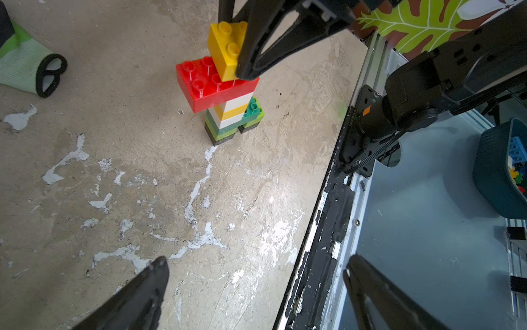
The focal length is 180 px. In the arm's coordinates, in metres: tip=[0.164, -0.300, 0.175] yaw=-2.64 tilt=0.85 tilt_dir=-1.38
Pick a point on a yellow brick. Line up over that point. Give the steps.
Yellow brick: at (226, 33)
Going straight down, the gripper lands at: (221, 243)
Gap right in the picture ~ -0.026 m, ignoring height (the point only appears right of the landing spot because of the viewpoint)
Gap up in the picture ~ 0.138 m
Picture right, in the arm's axes = (cos(yaw), sin(yaw)) = (cos(-2.64), sin(-2.64)) = (-0.877, -0.481)
Picture up, in the arm's axes = (-sin(yaw), cos(yaw)) = (0.481, -0.877)
Move = gap right * picture right + gap up * picture up = -0.026 * (-0.877, -0.481) + 0.138 * (0.481, -0.877) = (0.089, -0.109) m
New position = tip + move = (0.164, -0.300) + (0.089, -0.109) = (0.253, -0.409) m
Length of the move = sqrt(0.089**2 + (-0.109)**2) = 0.141 m
Lined up before moving (within 0.02 m)? 0.141 >= 0.02, so no
